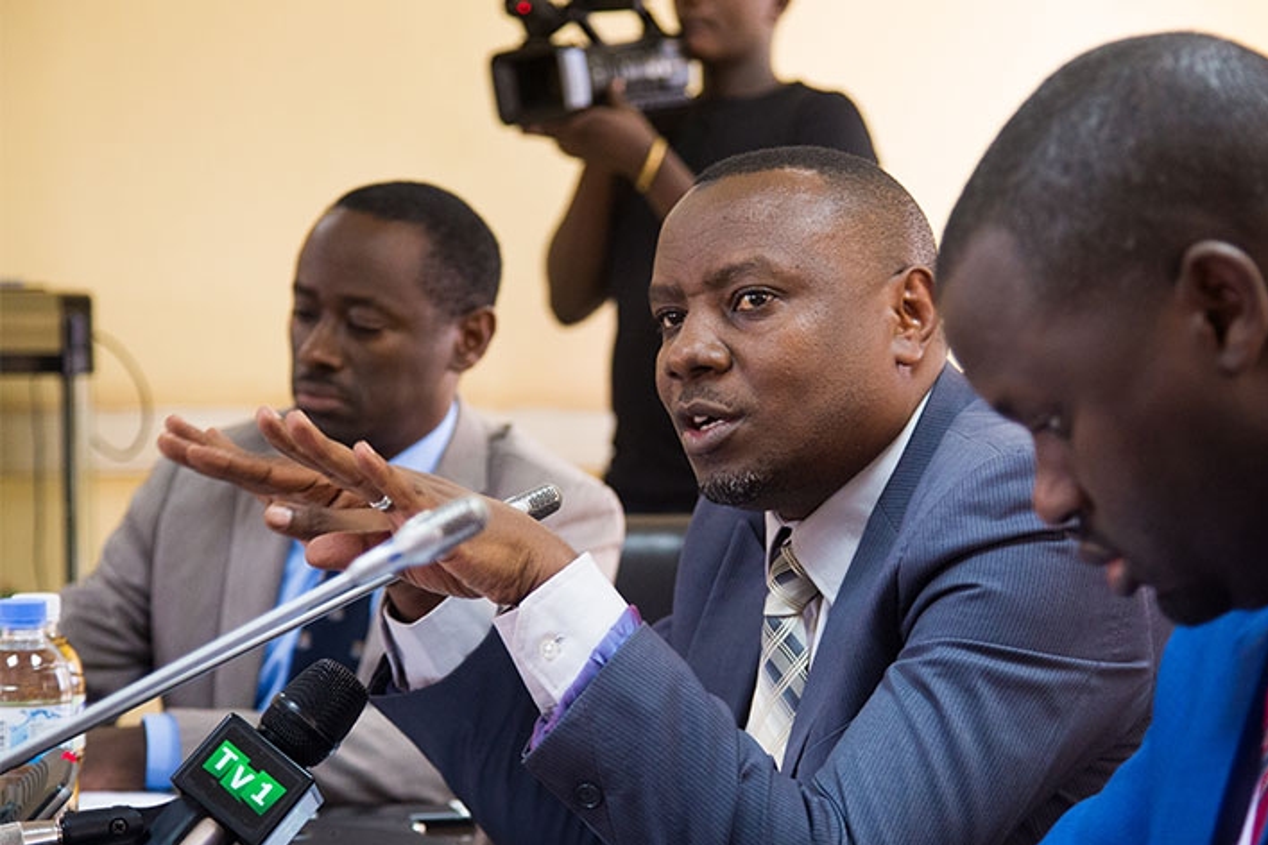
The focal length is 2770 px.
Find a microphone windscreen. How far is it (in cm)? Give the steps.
Pixel: (314, 711)
Opposite edges: (280, 749), (351, 670)
Apparent size = sqrt((351 - 280)^2 + (749 - 670)^2) = 106 px
Real size ≈ 6.3 cm
Distance from the camera = focal length * real size / apparent size = 2770 * 6.3 / 106 = 164.6 cm
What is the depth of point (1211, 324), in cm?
143.9
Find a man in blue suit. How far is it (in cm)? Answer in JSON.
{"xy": [887, 620], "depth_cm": 200.6}
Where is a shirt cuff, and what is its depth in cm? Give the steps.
Pixel: (559, 629)
Opposite edges: (525, 686), (597, 566)
Apparent size = sqrt((597 - 525)^2 + (686 - 566)^2) = 140 px
Real size ≈ 9.0 cm
Distance from the camera = focal length * real size / apparent size = 2770 * 9.0 / 140 = 178.1 cm
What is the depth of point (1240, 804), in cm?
157.7
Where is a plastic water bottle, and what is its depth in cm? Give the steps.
Pixel: (76, 675)
Opposite edges: (49, 591), (76, 808)
Apparent size = sqrt((76 - 49)^2 + (808 - 591)^2) = 219 px
Real size ≈ 18.0 cm
Distance from the camera = focal length * real size / apparent size = 2770 * 18.0 / 219 = 227.7 cm
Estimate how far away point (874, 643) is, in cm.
199.9
